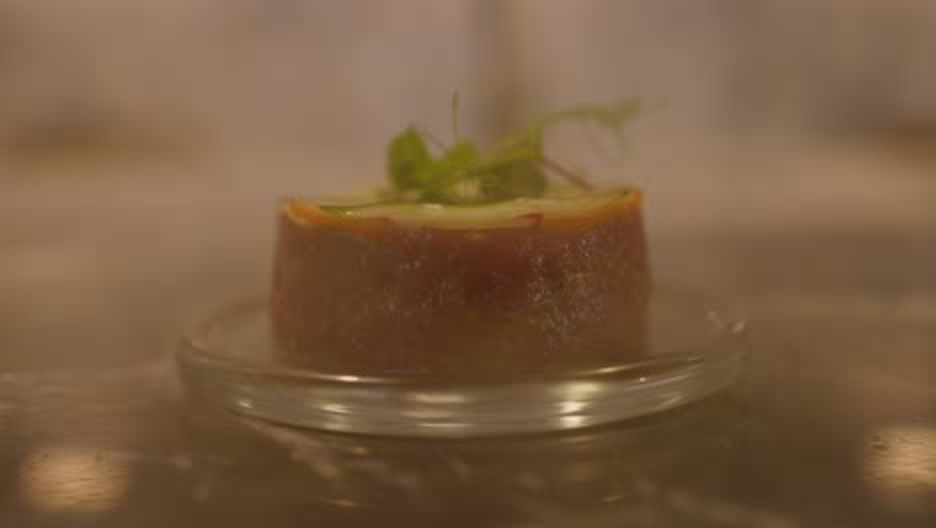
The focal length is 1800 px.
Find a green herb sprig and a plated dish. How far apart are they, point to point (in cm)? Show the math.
Green herb sprig: at (493, 163), depth ≈ 44.6 cm
Plated dish: at (467, 303), depth ≈ 41.5 cm
Gap across the image ≈ 3.5 cm
Depth gap = 44.6 − 41.5 = 3.1 cm
Straight-line distance = √(gap across the image² + depth gap²) = √(3.5² + 3.1²) = 4.7 cm
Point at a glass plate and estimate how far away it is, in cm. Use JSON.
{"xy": [463, 405], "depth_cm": 38.7}
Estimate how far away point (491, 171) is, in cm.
44.6
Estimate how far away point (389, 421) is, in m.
0.391
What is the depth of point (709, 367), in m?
0.414
